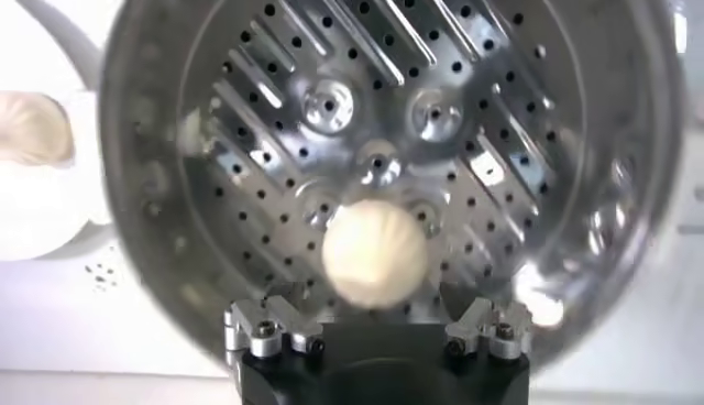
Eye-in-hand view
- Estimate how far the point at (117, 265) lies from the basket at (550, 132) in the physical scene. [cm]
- 51.0 centimetres
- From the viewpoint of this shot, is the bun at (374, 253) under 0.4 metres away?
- Yep
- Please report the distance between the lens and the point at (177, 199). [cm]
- 25.3 centimetres
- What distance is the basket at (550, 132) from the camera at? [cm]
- 24.6 centimetres
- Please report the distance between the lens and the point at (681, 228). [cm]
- 42.0 centimetres
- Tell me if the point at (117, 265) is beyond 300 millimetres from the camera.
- Yep
